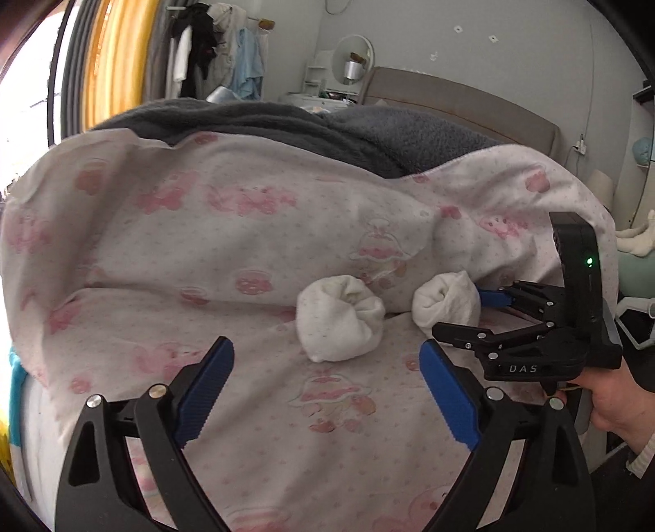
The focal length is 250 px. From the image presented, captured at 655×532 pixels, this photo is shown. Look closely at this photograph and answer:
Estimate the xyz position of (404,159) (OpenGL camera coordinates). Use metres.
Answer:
(0.098, 0.139, -0.281)

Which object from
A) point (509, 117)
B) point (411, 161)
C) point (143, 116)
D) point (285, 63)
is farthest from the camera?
point (285, 63)

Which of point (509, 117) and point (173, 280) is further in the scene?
point (509, 117)

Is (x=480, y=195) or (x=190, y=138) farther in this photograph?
(x=480, y=195)

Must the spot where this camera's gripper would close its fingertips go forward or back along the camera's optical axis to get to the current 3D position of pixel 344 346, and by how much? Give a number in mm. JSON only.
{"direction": "forward", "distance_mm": 30}

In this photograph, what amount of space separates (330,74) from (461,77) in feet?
3.932

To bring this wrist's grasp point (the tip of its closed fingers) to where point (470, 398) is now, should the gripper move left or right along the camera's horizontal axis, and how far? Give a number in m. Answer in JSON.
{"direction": "right", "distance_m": 0.051}

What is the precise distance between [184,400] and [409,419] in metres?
0.137

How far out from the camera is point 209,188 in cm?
19.6

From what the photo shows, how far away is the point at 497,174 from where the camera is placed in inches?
8.25

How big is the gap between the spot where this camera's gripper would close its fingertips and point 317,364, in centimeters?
5.4

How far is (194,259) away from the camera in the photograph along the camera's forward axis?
0.591ft

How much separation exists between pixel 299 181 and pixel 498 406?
0.219 meters

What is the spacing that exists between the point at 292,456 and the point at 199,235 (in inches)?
6.74

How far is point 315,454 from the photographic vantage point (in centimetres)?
11.4

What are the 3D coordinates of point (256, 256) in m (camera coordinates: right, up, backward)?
(-0.054, 0.011, -0.190)

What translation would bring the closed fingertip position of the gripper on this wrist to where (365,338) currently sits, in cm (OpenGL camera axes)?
(2.6, -0.9, -3.1)

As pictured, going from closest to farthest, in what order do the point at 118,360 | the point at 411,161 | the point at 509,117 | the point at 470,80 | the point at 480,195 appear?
the point at 118,360, the point at 480,195, the point at 411,161, the point at 509,117, the point at 470,80

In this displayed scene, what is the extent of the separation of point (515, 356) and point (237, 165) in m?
0.281

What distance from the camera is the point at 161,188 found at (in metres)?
0.187

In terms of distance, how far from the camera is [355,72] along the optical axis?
1585mm

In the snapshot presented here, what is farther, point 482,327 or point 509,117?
point 509,117

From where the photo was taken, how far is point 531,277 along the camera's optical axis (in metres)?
0.216

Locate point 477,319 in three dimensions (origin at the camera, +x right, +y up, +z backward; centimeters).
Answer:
(14.3, -4.6, -20.3)

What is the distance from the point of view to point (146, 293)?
185 millimetres

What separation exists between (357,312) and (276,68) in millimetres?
2444

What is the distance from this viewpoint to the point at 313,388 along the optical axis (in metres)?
0.155
